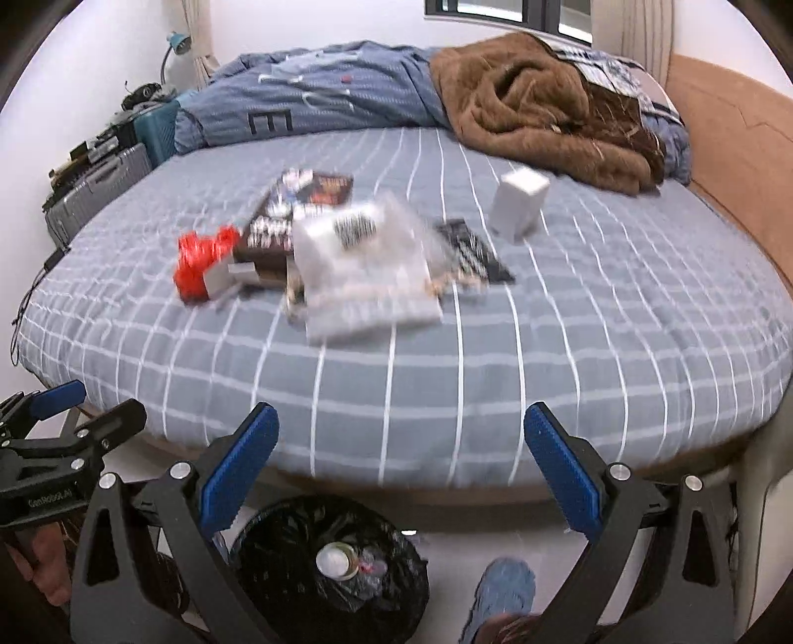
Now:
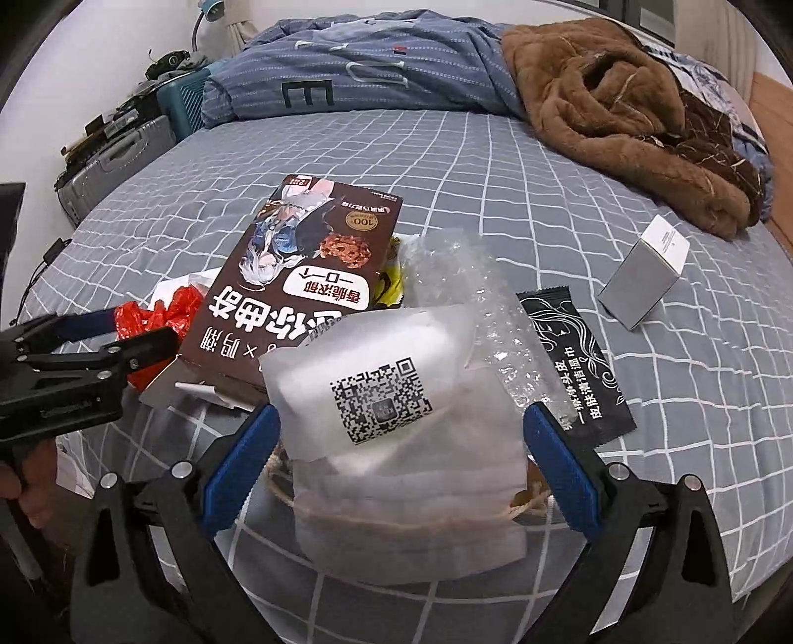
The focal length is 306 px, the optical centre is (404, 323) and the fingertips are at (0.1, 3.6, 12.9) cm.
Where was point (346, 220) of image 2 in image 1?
[323, 188]
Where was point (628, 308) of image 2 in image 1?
[506, 224]
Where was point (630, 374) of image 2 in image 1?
[511, 259]
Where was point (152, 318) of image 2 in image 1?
[204, 245]
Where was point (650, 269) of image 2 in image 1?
[512, 195]
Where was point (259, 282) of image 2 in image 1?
[278, 214]
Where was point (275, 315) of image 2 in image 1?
[290, 227]
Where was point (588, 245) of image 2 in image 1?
[482, 199]
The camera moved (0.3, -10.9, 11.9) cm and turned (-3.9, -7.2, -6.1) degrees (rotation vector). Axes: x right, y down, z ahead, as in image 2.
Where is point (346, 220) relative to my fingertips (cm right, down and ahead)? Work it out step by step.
Match in image 1: (323, 188)
Lens distortion: too large to triangulate
Depth by eye ≈ 17.6 cm
Right of the camera ≈ -3.5 cm
Down from the camera ≈ -6.2 cm
From the fingertips = (right, down, depth) - fingertips = (-3.5, -6.2, 17.6) - (0.1, 3.6, 12.9) = (-3.6, -9.8, 4.7) cm
Is that point where the fingertips would close? no
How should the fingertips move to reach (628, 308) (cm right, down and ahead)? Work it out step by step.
Match in image 1: (506, 224)
Lens distortion: too large to triangulate
Depth by eye ≈ 18.7 cm
Right of the camera ≈ 17.1 cm
Down from the camera ≈ -1.1 cm
From the fingertips = (right, down, depth) - fingertips = (17.1, -1.1, 18.7) - (0.1, 3.6, 12.9) = (17.0, -4.7, 5.8) cm
Is that point where the fingertips would close? no
